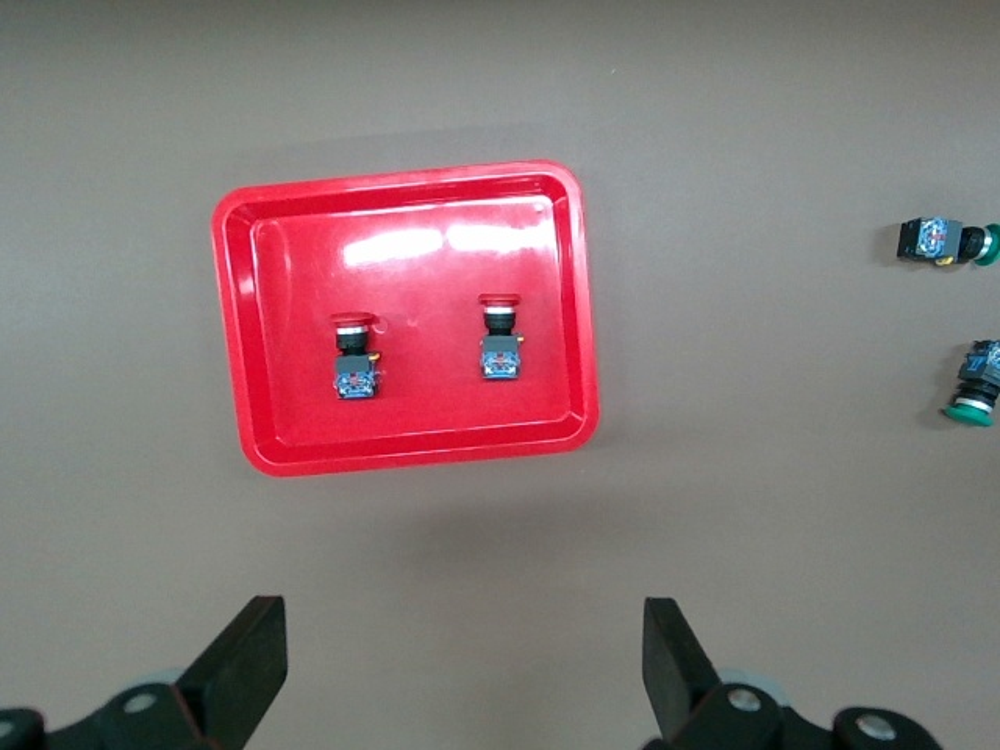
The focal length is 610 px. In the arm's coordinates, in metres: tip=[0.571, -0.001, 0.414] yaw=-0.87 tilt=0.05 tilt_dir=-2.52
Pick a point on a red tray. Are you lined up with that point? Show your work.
Red tray: at (408, 246)
Going straight down, the gripper lands at: (496, 388)
Gap right in the image ≈ -0.079 m
Gap up in the image ≈ 0.136 m
Image right, in the arm's axes = (cos(yaw), sin(yaw)) = (cos(-0.87), sin(-0.87)) = (0.645, -0.764)
Image up, in the arm's axes = (-sin(yaw), cos(yaw)) = (0.764, 0.645)
Move = gap right × image right + gap up × image up = -0.079 × (0.645, -0.764) + 0.136 × (0.764, 0.645) = (0.053, 0.148) m
Target = tip + move = (0.571, -0.001) + (0.053, 0.148) = (0.624, 0.147) m
Length of the move = √(0.053² + 0.148²) = 0.157 m
Lined up (within 0.02 m)? 0.157 ≥ 0.02, so no
